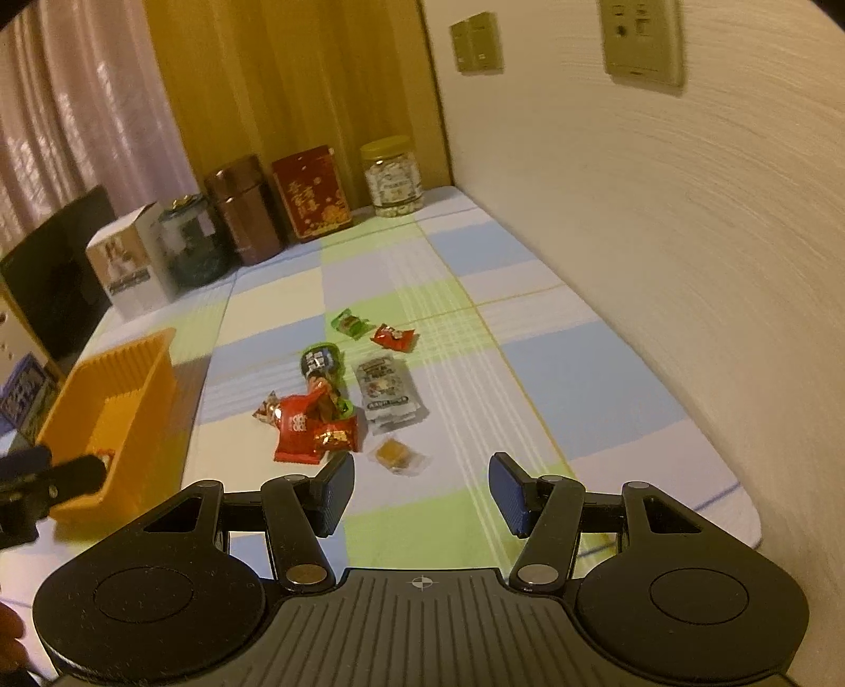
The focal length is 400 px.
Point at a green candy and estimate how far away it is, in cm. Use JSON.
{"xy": [349, 324], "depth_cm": 44.9}
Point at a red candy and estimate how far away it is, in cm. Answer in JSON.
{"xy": [394, 337], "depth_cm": 40.8}
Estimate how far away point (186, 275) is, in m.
0.645
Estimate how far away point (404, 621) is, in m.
0.047
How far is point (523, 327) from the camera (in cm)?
40.5
